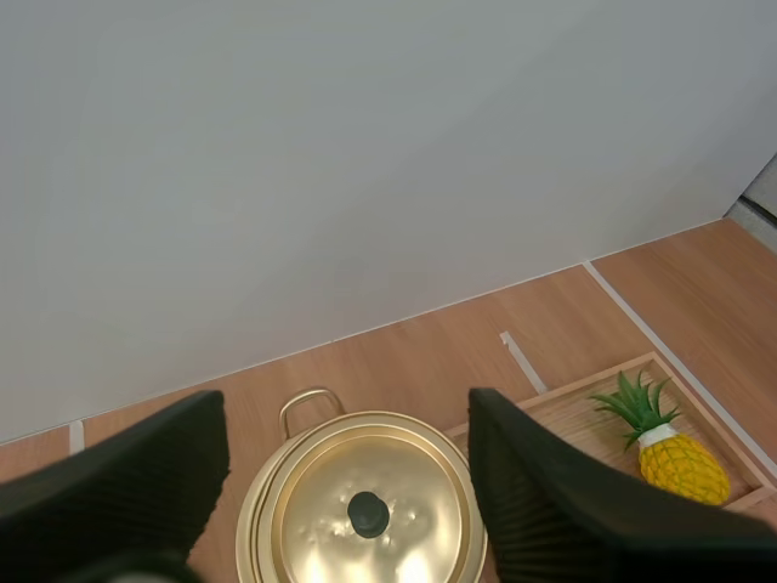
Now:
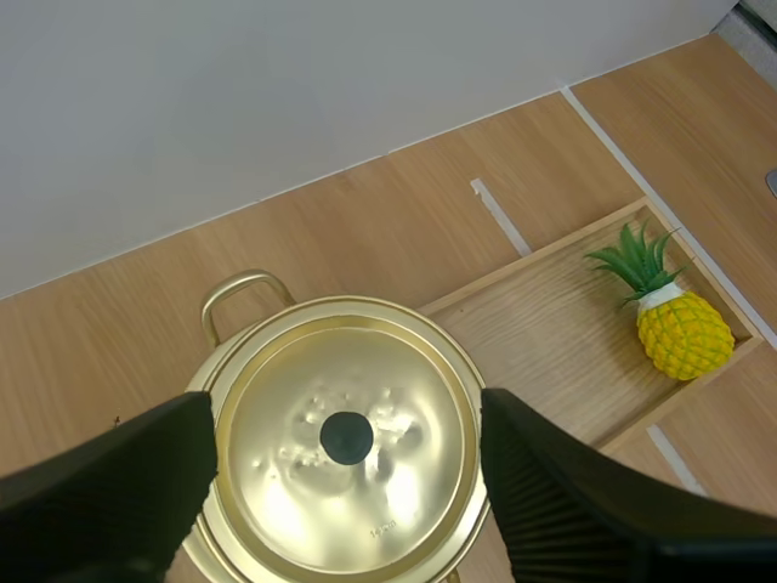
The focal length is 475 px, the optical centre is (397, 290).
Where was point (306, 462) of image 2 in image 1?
[337, 532]
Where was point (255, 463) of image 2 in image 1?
[301, 530]
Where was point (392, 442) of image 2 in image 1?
[404, 525]
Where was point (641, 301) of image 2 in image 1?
[640, 440]
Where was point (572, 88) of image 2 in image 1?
[593, 261]
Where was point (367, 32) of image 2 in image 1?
[410, 232]
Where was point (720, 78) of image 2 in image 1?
[733, 253]
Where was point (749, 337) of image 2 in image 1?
[760, 486]
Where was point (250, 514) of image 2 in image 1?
[291, 569]
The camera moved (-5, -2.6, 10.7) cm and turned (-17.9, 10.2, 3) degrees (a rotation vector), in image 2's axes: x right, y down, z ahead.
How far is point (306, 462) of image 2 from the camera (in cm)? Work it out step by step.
Match in image 1: (337, 532)
Lens distortion: small
Without the rotation = (337, 532) rotated by (17.9, -10.2, -3) degrees = (267, 375)
Disparity in y = 375 - 462 = -87 px
Pixels from centre = 375 - 290 = 85 px
Depth = (focal length × move down - pixels from centre × move ahead) / disparity = (475 × (-2.6) - 85 × 10.7) / (-87) = (-1235 - 909.5) / (-87) = -2144.5 / (-87) = 24.6 cm
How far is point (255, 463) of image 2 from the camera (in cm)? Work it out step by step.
Match in image 1: (301, 530)
Lens distortion: small
Without the rotation = (301, 530) rotated by (17.9, -10.2, -3) degrees = (232, 378)
Disparity in y = 378 - 463 = -85 px
Pixels from centre = 378 - 290 = 88 px
Depth = (focal length × move down - pixels from centre × move ahead) / disparity = (475 × (-2.6) - 88 × 10.7) / (-85) = (-1235 - 941.6) / (-85) = -2176.6 / (-85) = 25.6 cm
